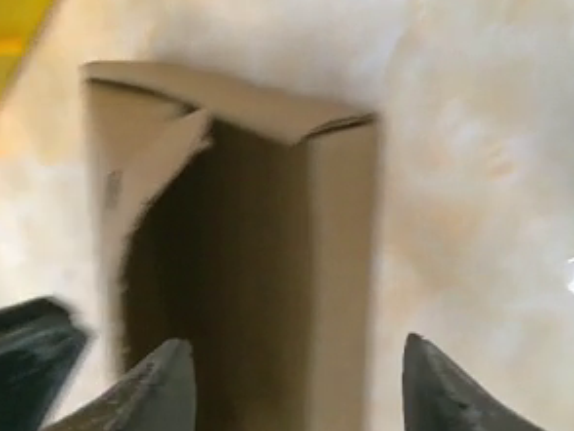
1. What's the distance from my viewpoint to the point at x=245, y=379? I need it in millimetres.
about 310 millimetres
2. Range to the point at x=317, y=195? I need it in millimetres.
about 228 millimetres
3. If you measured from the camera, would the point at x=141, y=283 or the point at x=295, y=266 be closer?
the point at x=295, y=266
